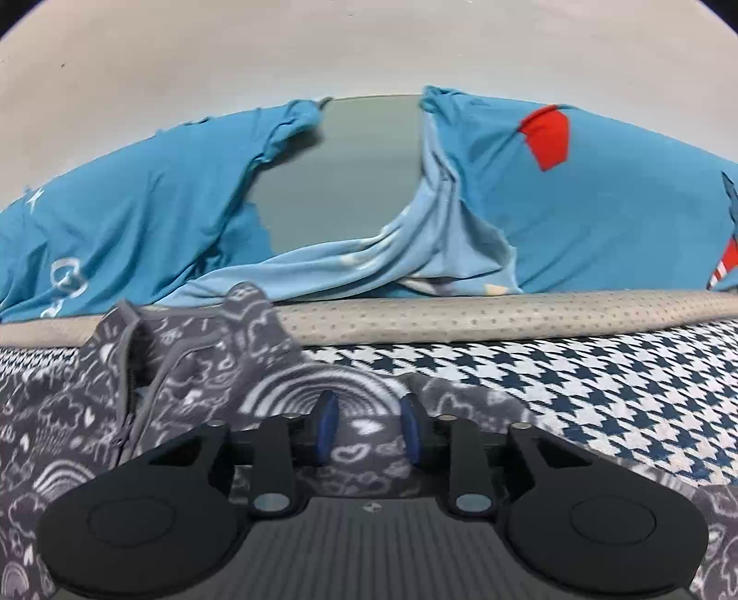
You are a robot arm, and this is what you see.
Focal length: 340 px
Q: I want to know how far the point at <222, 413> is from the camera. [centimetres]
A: 15.7 cm
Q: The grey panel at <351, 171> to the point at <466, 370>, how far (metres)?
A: 0.155 m
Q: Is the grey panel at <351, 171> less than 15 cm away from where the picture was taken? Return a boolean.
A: false
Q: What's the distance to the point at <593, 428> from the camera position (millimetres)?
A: 146 mm
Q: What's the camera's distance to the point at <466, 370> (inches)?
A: 7.7 in
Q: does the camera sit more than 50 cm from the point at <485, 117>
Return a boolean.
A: false
